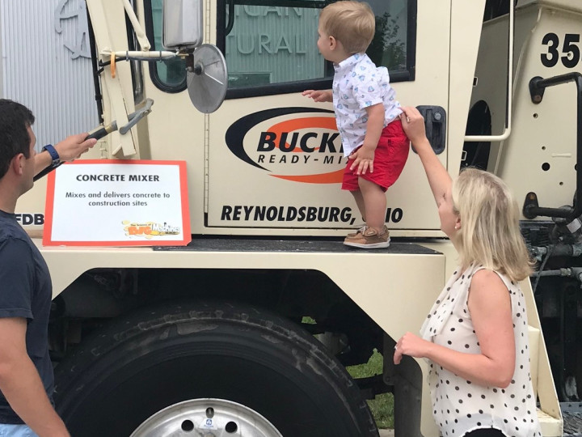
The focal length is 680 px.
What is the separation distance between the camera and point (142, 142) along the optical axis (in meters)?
2.87

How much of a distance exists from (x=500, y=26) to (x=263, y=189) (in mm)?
1530

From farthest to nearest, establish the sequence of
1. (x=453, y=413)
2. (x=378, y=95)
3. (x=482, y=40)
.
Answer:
(x=482, y=40) > (x=378, y=95) > (x=453, y=413)

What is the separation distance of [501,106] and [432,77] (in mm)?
683

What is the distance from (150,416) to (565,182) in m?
2.27

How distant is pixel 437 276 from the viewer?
2.65m

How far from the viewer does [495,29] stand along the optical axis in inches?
136

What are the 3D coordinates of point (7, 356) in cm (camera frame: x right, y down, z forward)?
(-73, 36, 175)

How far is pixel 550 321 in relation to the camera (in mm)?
3557

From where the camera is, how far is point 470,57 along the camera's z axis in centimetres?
288

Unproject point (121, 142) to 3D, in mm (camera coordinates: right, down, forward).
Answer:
(-663, -299, 2658)

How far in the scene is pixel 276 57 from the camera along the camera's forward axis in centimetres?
283

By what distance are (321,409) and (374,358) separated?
3304 mm

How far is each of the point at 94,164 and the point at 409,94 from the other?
4.36 ft

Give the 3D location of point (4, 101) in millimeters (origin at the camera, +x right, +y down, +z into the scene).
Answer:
(-846, -345, 1998)

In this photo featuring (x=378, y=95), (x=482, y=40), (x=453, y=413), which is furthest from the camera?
(x=482, y=40)

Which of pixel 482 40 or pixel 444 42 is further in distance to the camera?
pixel 482 40

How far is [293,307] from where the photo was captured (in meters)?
3.15

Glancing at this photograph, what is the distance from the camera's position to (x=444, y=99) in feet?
9.46

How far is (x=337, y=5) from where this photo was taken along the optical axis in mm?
2590

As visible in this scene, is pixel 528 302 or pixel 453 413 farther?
pixel 528 302

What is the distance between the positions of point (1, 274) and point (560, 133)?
106 inches

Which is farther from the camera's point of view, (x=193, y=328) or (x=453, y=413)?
(x=193, y=328)
